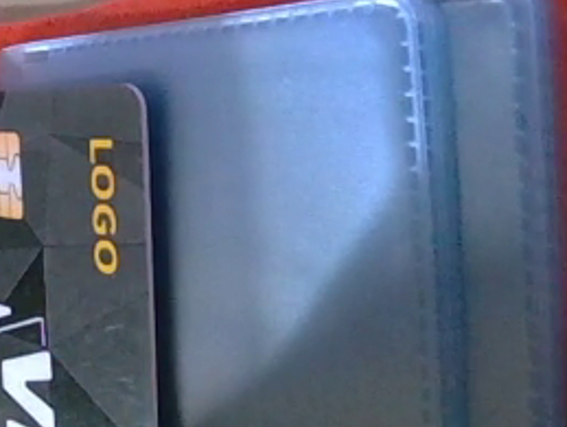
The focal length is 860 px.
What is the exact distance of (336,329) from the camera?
0.09 meters

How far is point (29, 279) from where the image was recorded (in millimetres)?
107

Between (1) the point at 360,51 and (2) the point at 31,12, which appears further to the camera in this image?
(2) the point at 31,12

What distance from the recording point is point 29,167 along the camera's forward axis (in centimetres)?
10.5

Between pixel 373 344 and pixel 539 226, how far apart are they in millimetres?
19

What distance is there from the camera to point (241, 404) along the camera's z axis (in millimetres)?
94

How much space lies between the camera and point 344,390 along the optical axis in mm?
86

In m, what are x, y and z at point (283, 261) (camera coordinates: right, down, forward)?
(0.000, 0.005, 0.088)

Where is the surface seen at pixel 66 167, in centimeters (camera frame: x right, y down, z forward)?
(-2.6, -0.6, 10.1)

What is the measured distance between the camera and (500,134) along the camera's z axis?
0.250ft

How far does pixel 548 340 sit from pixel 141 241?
4.3cm

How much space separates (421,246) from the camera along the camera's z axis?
0.08m

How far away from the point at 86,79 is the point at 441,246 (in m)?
0.05

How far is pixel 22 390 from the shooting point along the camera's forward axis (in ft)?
0.36

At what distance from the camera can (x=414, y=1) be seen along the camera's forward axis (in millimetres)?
77

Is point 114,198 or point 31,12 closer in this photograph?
point 114,198

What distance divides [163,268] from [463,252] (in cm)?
3.5

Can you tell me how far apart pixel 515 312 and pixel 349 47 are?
0.090 feet

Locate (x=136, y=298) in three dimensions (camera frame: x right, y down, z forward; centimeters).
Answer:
(-1.7, 1.0, 9.6)

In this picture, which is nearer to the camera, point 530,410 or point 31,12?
point 530,410
